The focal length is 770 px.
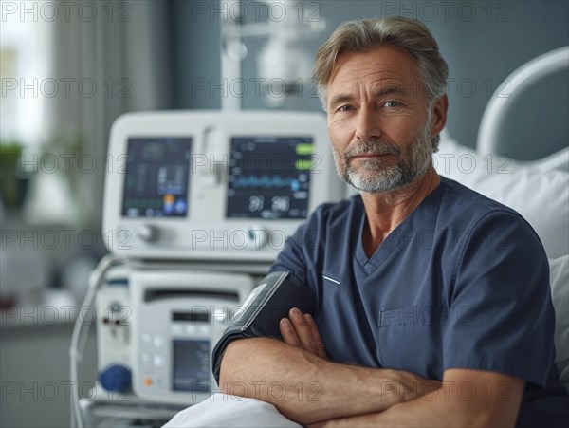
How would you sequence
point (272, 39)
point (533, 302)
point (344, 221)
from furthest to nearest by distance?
point (272, 39)
point (344, 221)
point (533, 302)

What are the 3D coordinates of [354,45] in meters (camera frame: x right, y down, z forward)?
(0.13, -0.32, 1.44)

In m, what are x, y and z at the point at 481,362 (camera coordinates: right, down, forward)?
(0.30, 0.22, 1.16)

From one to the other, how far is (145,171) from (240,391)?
0.85 m

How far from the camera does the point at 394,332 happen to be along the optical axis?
4.40ft

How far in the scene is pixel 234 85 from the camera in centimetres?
281

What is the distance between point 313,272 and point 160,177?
66 centimetres

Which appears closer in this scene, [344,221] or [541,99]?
[344,221]

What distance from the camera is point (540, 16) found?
2039mm

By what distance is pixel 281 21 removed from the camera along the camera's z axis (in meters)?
2.41

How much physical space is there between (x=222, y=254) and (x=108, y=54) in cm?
135

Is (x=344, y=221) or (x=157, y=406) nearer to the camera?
(x=344, y=221)

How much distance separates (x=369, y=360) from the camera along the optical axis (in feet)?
4.56

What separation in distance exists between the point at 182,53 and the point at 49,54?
0.55 metres

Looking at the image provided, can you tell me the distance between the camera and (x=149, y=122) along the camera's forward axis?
80.7 inches

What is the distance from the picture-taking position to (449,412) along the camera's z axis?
1140mm

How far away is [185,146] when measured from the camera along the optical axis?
2025 mm

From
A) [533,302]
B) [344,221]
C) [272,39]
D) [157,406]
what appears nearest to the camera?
[533,302]

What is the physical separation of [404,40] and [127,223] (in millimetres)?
933

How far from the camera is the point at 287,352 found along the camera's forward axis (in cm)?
133

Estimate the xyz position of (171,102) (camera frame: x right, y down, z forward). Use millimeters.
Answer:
(-465, -459, 3150)

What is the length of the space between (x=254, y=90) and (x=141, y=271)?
1.06m

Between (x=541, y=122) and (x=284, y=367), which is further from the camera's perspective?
(x=541, y=122)
